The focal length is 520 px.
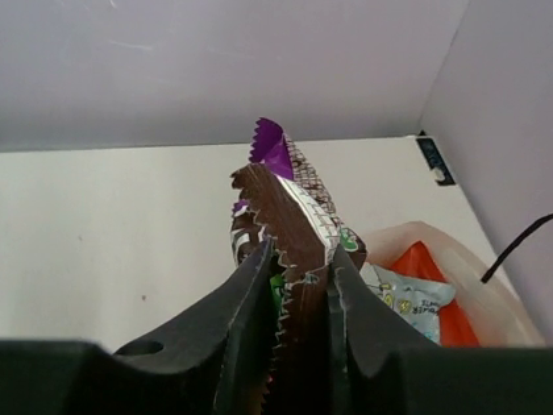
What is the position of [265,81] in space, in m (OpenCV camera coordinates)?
(-0.016, -0.191, 0.780)

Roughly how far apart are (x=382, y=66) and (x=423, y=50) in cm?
6.9

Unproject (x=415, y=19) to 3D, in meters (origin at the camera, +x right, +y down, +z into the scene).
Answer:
(0.206, -0.279, 0.741)

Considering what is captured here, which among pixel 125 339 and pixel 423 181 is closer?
pixel 125 339

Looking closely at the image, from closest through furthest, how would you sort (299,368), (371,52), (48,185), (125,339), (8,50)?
(299,368)
(125,339)
(8,50)
(48,185)
(371,52)

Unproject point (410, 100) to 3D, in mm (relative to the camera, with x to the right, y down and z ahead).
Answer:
(231, -184, 869)

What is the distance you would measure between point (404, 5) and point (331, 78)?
0.153 m

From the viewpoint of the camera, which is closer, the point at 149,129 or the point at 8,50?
the point at 8,50

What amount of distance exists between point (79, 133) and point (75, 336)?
328 mm

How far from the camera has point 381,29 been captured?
2.444ft

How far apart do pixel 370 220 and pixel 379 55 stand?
10.14 inches

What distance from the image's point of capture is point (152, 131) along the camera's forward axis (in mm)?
814

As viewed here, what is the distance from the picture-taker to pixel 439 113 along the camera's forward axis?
33.73 inches

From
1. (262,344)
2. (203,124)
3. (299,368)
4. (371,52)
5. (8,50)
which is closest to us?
(262,344)

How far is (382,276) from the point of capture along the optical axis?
404 mm

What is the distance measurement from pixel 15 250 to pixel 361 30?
21.46 inches

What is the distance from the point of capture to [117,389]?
40mm

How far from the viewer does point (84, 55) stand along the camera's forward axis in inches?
27.33

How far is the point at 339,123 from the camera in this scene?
878 millimetres

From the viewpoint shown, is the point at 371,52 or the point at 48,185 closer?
the point at 48,185

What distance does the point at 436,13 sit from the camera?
73.9 cm

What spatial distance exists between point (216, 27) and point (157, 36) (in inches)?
3.08

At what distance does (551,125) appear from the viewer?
61.7 centimetres
